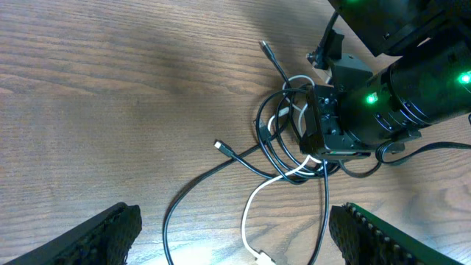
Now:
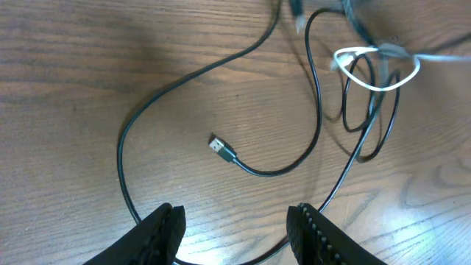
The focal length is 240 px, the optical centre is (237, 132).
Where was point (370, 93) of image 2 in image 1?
hidden
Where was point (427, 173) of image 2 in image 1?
[431, 194]
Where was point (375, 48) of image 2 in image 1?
hidden
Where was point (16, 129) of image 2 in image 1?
[97, 111]
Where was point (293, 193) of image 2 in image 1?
[303, 192]
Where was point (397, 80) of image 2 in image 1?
hidden
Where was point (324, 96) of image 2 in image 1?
hidden
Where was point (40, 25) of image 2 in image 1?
[122, 40]
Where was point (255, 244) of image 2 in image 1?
[267, 231]
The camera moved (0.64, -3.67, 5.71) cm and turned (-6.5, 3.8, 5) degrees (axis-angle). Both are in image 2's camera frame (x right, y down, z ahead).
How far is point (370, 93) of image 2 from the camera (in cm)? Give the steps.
In image 1: hidden, so can't triangulate
Depth by eye ≈ 37.1 cm
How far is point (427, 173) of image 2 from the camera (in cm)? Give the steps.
In image 1: (431, 194)
Lens distortion: small
With the camera's turn undone = (431, 194) rotated by (6.5, -3.8, -5) degrees = (406, 148)
Shift in y = 148 − 173 = -25 px
Pixels from centre = 148 − 132 = 16 px
Depth = (focal length × move down − pixels from centre × move ahead) / shift = (240 × (-3.67) − 16 × 5.71) / (-25) = (-880.8 − 91.36) / (-25) = -972.16 / (-25) = 38.9 cm
